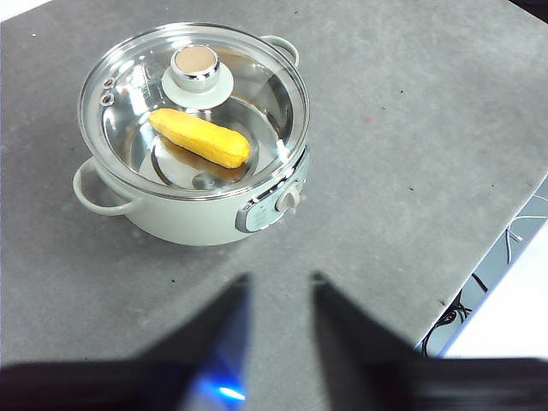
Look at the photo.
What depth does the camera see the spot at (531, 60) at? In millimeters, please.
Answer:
The camera is 698mm from the spot at (531, 60).
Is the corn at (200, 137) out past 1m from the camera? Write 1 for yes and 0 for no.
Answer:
0
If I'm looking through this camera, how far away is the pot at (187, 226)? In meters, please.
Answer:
I'd say 0.416m.
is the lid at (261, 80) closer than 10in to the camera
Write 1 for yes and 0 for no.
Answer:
0
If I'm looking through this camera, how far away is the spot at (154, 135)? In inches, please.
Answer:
19.2in or so.
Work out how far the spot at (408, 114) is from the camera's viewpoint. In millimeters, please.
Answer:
Close to 616mm.
